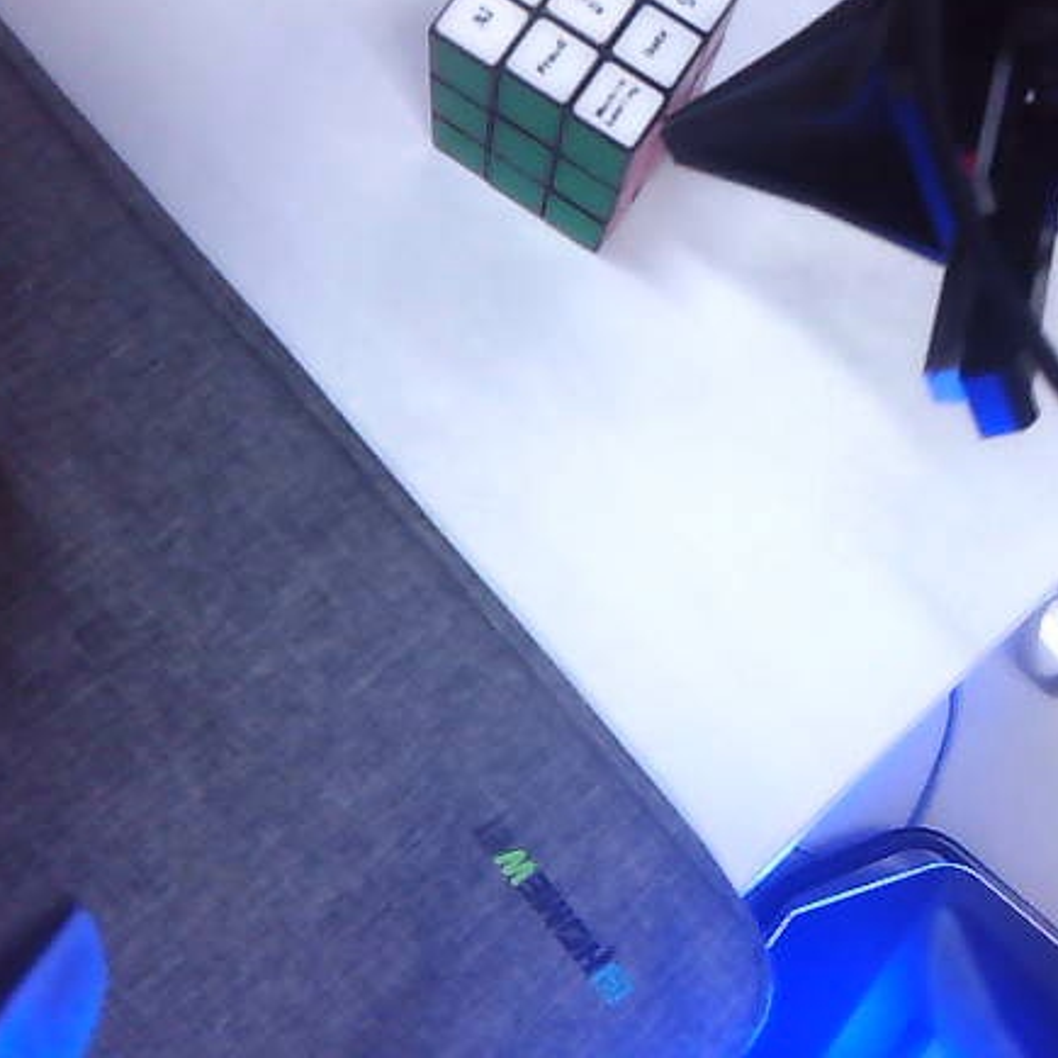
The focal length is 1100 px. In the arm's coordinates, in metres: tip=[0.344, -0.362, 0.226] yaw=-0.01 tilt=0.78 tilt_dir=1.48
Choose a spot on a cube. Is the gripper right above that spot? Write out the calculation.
Cube: at (582, 30)
Going straight down, the gripper lands at: (509, 832)
Error right in the picture ≈ 0.008 m
Error up in the picture ≈ 0.187 m
Picture right, in the arm's axes = (cos(yaw), sin(yaw)) = (cos(-0.01), sin(-0.01)) = (1.000, -0.010)
Picture up, in the arm's axes = (-sin(yaw), cos(yaw)) = (0.010, 1.000)
Move = error right · picture right + error up · picture up = 0.008 · (1.000, -0.010) + 0.187 · (0.010, 1.000) = (0.010, 0.187) m
Goal = tip + move = (0.344, -0.362) + (0.010, 0.187) = (0.354, -0.175) m
Distance to move = √(0.010² + 0.187²) = 0.187 m
Lined up (within 0.02 m)? 0.187 ≥ 0.02, so no
